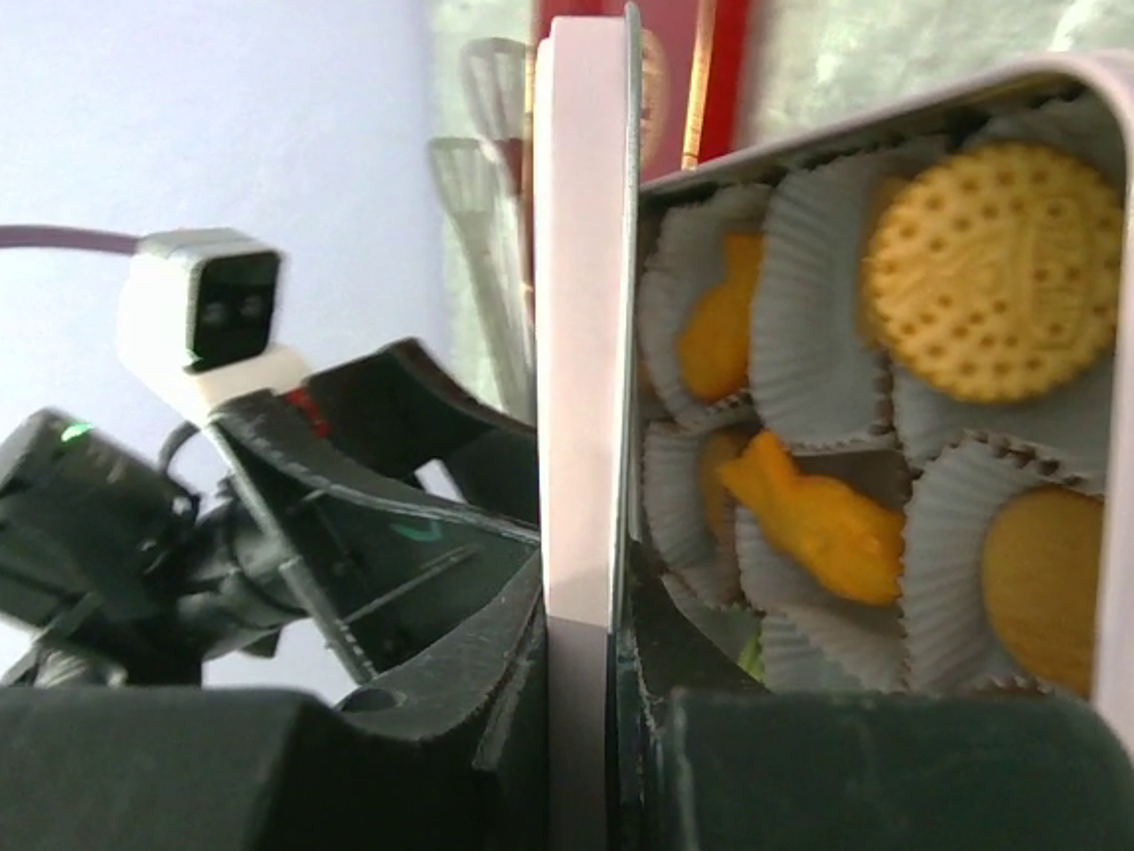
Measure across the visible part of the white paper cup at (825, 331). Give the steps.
Physical size ≈ 7.3 cm
Opposite edges: (807, 450), (852, 157)
Apparent size = sqrt((852 - 807)^2 + (450 - 157)^2) = 296 px
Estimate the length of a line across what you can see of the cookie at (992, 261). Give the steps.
Physical size ≈ 4.9 cm
Opposite edges: (992, 143), (992, 401)
Apparent size = 401 - 143 = 258 px
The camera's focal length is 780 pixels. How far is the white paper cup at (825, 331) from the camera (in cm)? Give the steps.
Depth = focal length * physical size / apparent size = 780 * 7.3 / 296 = 19.2 cm
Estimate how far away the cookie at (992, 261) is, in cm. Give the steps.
Depth = focal length * physical size / apparent size = 780 * 4.9 / 258 = 14.8 cm
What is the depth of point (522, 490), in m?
0.299
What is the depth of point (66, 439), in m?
0.275
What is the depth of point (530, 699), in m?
0.078
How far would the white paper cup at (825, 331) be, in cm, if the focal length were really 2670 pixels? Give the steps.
Depth = focal length * physical size / apparent size = 2670 * 7.3 / 296 = 65.8 cm
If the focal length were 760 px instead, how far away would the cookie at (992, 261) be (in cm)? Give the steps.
Depth = focal length * physical size / apparent size = 760 * 4.9 / 258 = 14.4 cm
